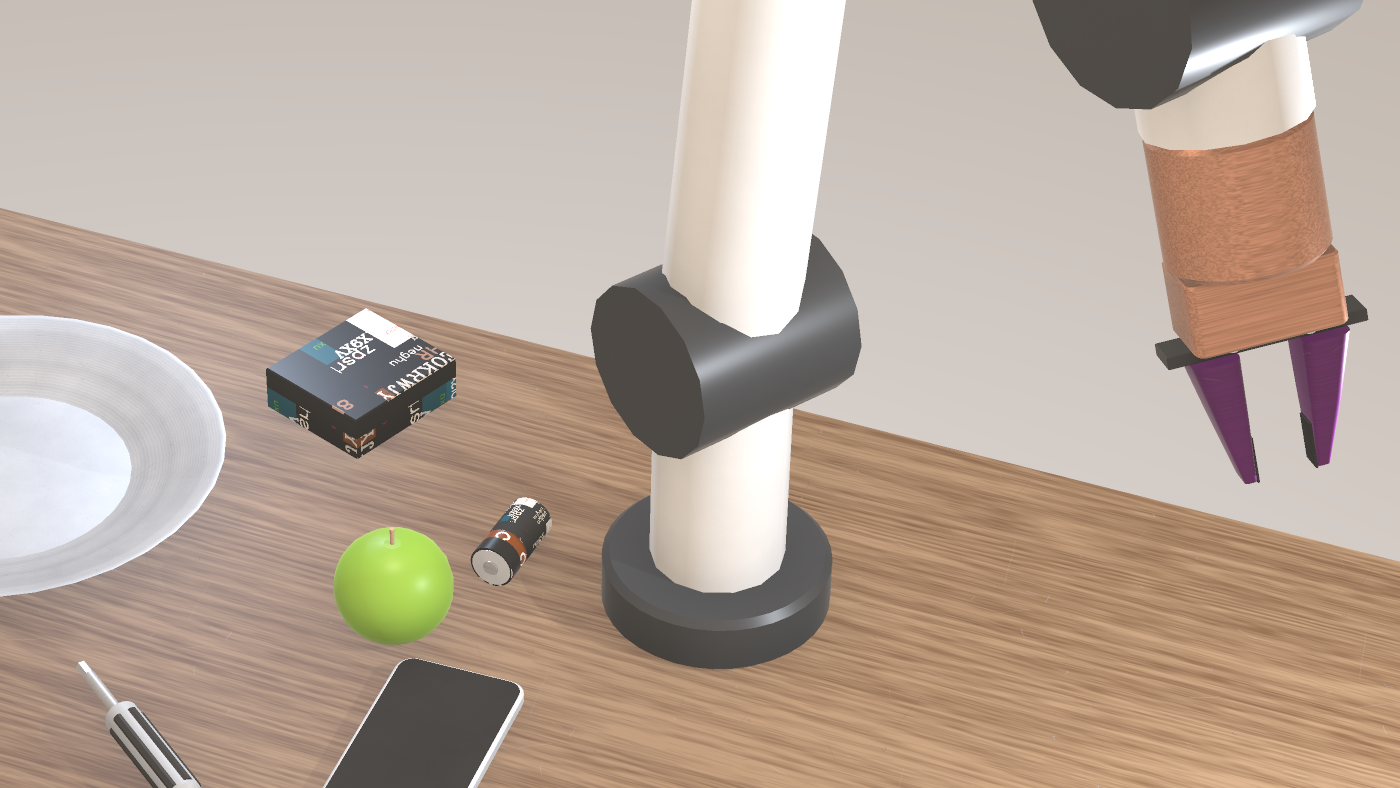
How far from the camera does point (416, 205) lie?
382.1cm

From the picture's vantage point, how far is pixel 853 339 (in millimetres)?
1913

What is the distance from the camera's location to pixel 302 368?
2140 mm

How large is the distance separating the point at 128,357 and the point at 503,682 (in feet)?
1.166

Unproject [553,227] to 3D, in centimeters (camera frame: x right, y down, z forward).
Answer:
(-15.2, -17.3, 379.6)

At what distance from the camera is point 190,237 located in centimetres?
376.3

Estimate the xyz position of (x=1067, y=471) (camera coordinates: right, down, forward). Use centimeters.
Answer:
(35.1, 7.4, 349.6)

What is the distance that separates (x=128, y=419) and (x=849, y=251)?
5.649 ft

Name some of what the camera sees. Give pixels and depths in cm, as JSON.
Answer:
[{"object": "screwdriver", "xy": [140, 739], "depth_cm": 190.0}, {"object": "battery", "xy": [511, 541], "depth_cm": 202.7}]

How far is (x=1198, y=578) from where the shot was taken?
2.056 m

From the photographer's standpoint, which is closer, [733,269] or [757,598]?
[733,269]

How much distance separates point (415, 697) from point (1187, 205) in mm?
605

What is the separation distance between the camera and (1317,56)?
13.465ft

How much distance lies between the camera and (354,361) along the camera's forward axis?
2147 millimetres

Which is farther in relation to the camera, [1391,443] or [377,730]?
[1391,443]

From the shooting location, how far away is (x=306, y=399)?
2126mm

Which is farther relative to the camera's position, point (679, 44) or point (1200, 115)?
point (679, 44)

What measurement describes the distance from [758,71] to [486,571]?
39.7 cm
